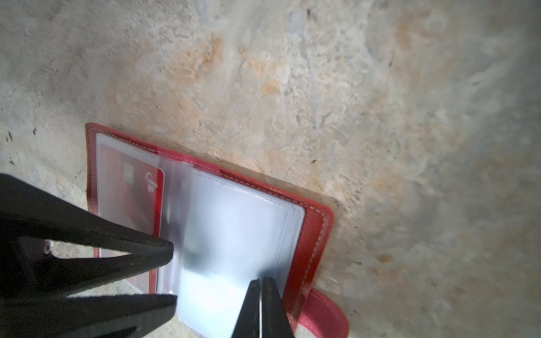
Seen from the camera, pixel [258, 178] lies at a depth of 9.5 cm.
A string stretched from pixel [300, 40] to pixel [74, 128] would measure 17.1 cm.
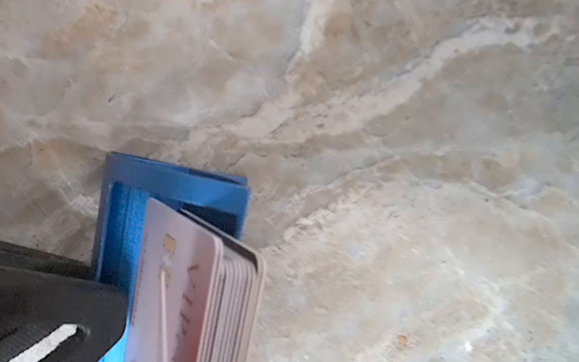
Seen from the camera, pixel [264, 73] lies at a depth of 16.0 cm.
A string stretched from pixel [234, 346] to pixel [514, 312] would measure 11.4 cm.
